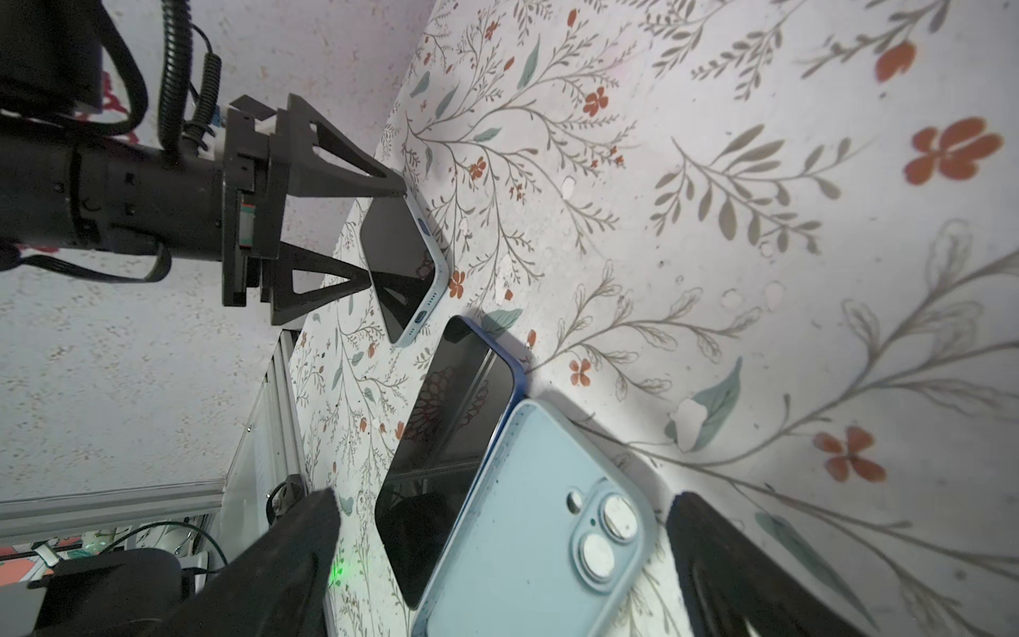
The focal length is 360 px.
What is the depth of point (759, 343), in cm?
11.5
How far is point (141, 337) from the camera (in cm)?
41.9
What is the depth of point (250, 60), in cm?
35.0
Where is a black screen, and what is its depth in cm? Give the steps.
Position in the image: (451, 419)
Opposite edges: (393, 569), (485, 343)
Span in pixels = sqrt((485 - 393)**2 + (569 - 343)**2) = 244 px
True span ~ 14.3 cm
Depth = focal length * true span / span in pixels = 360 * 14.3 / 244 = 21.1 cm
